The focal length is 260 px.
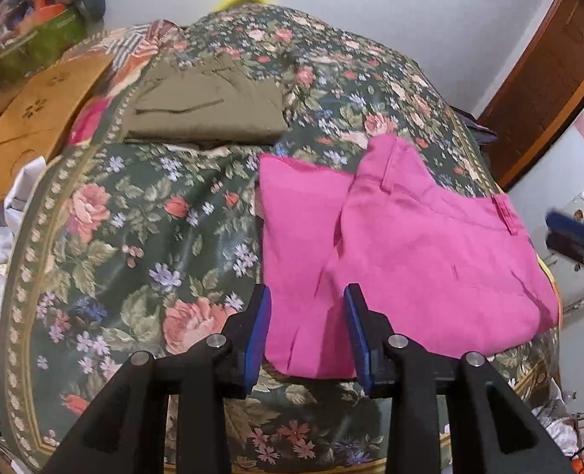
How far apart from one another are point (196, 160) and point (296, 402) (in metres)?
0.247

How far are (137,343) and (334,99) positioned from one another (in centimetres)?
40.6

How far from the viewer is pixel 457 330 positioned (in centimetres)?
12.4

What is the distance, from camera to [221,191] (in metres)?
0.253

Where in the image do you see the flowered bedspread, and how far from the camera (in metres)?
[136, 229], 0.189 metres

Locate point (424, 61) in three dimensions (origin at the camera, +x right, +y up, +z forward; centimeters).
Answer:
(95.7, 128.4, 140.9)

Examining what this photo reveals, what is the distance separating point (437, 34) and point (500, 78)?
33.11 inches

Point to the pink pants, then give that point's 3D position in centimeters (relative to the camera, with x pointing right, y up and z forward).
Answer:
(392, 259), at (6.0, -1.4, 14.9)

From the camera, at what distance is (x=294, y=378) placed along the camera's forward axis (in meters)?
0.141

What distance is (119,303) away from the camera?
0.169 m

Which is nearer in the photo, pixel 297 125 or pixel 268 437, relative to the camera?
pixel 268 437

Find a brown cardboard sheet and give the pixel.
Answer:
(35,122)

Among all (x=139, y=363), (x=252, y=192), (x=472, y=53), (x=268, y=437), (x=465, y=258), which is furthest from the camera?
(x=472, y=53)

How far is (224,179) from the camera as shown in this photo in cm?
25.9

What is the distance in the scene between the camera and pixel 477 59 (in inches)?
51.88

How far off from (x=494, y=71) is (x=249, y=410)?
103.94 inches

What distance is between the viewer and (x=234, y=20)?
495 mm

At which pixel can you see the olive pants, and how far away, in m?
(209, 106), 0.279 m

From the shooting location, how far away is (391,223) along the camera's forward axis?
0.521 feet

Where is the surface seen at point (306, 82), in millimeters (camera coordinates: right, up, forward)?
(19, 244, 361)

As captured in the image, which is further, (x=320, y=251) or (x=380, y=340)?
(x=320, y=251)
